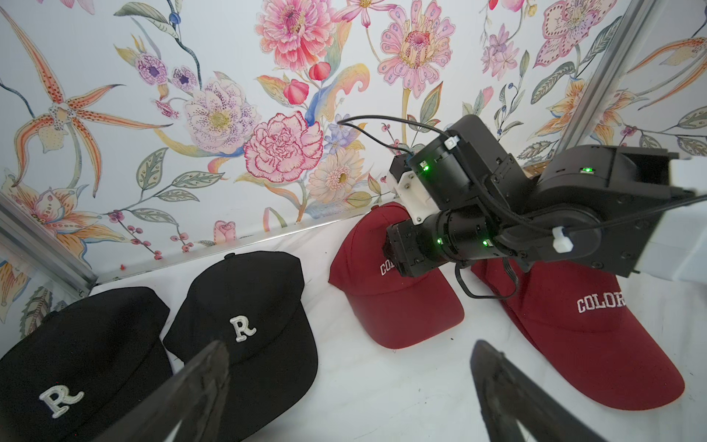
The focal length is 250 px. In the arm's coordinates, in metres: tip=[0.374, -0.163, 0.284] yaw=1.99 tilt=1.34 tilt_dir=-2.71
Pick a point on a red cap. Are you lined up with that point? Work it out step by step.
Red cap: pixel (406, 310)
Going straight down, the gripper lands: below the picture
Gap right in the picture ≈ 0.069 m
Gap up in the picture ≈ 0.151 m
Picture right, in the arm's axes = (cos(yaw), sin(yaw)) = (cos(1.99), sin(1.99)) = (-0.407, 0.913)
Picture up, in the arm's axes = (-sin(yaw), cos(yaw)) = (-0.913, -0.407)
Move = gap right × picture right + gap up × picture up = 0.069 × (-0.407, 0.913) + 0.151 × (-0.913, -0.407) = (-0.166, 0.002) m
Target = tip + move = (0.374, -0.163) + (-0.166, 0.002) = (0.208, -0.161) m
Length of the move = √((-0.166)² + 0.002²) = 0.166 m
Lined up (within 0.02 m)? 0.166 ≥ 0.02, so no
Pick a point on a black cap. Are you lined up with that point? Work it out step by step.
Black cap: pixel (241, 307)
Going straight down, the gripper lands: below the picture
Gap right in the picture ≈ -0.152 m
Gap up in the picture ≈ 0.137 m
Picture right, in the arm's axes = (cos(yaw), sin(yaw)) = (cos(1.99), sin(1.99)) = (-0.407, 0.913)
Picture up, in the arm's axes = (-sin(yaw), cos(yaw)) = (-0.913, -0.407)
Move = gap right × picture right + gap up × picture up = -0.152 × (-0.407, 0.913) + 0.137 × (-0.913, -0.407) = (-0.063, -0.195) m
Target = tip + move = (0.374, -0.163) + (-0.063, -0.195) = (0.311, -0.358) m
Length of the move = √((-0.063)² + (-0.195)²) = 0.205 m
Lined up (within 0.02 m)? 0.205 ≥ 0.02, so no
